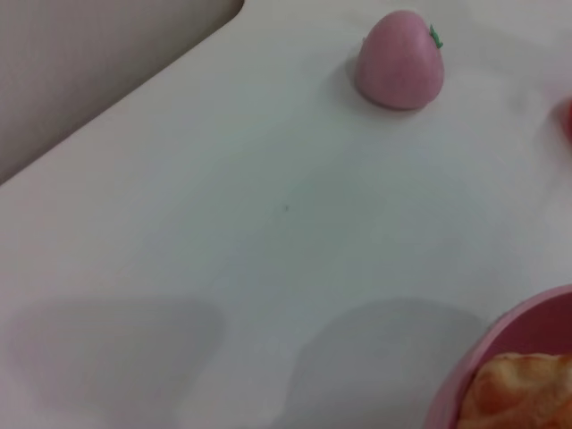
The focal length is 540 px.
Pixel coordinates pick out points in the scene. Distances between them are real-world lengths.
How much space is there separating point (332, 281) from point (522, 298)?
0.366 feet

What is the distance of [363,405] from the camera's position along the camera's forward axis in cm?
28.0

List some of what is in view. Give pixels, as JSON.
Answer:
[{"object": "pink bowl", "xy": [500, 345]}, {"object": "bread", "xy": [522, 393]}]

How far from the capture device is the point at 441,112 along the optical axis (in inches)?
15.42

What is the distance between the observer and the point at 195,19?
42.2 cm

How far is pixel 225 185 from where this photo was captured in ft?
1.12

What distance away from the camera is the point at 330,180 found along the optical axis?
351mm

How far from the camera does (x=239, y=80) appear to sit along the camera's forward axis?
38.8 centimetres

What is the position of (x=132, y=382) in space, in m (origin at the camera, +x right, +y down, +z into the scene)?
(-0.074, 0.083, 0.275)

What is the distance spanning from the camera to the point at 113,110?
1.188 ft

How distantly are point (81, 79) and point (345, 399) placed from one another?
259mm

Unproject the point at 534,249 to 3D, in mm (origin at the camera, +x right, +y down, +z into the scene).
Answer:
(157, 20, 339)

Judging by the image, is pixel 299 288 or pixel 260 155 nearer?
pixel 299 288

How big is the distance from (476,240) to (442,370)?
3.45 inches

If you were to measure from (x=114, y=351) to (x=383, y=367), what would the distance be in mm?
141

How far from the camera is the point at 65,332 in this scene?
0.934ft

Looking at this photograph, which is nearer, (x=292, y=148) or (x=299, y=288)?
(x=299, y=288)
